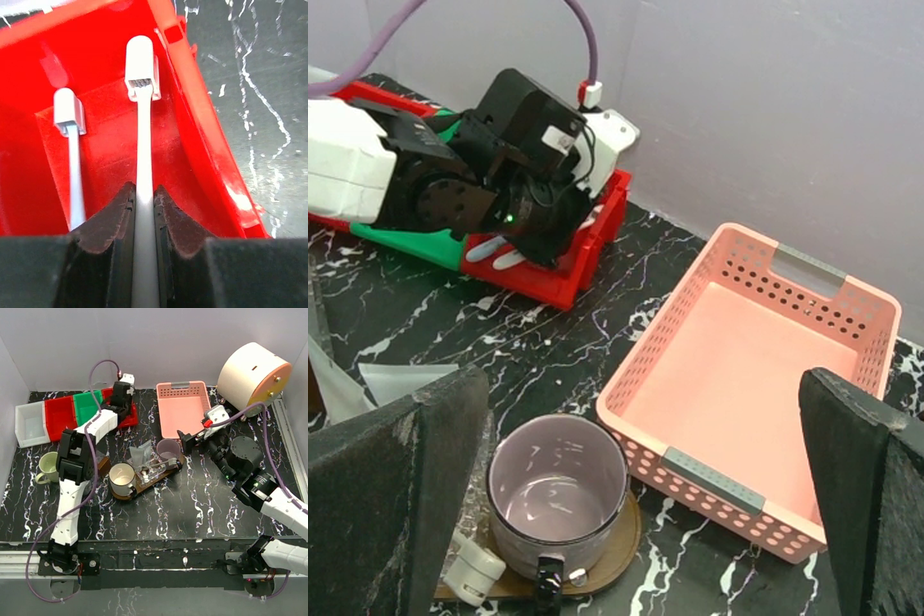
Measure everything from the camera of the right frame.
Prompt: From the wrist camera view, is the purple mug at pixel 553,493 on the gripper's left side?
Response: yes

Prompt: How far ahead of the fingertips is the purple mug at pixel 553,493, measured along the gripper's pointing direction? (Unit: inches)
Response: about 3.2 inches

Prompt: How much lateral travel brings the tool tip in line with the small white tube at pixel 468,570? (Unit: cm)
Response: left 8.3 centimetres

